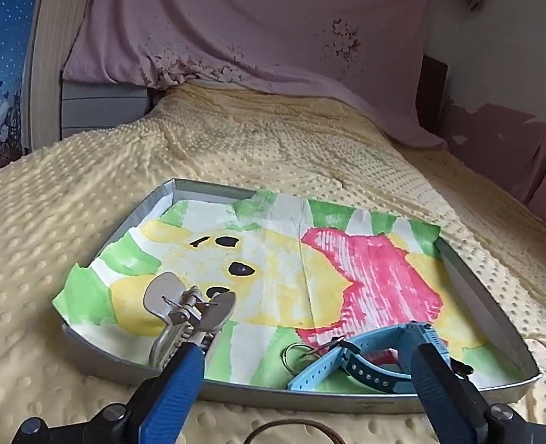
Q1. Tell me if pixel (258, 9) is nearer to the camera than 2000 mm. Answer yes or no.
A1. yes

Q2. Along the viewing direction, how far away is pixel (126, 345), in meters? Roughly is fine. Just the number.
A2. 0.18

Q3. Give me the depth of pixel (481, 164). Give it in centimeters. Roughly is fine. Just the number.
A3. 129

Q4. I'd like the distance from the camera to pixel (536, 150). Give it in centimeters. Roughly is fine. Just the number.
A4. 88

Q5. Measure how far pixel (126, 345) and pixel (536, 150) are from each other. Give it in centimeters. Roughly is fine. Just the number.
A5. 134

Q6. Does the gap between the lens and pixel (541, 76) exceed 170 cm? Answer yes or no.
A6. no

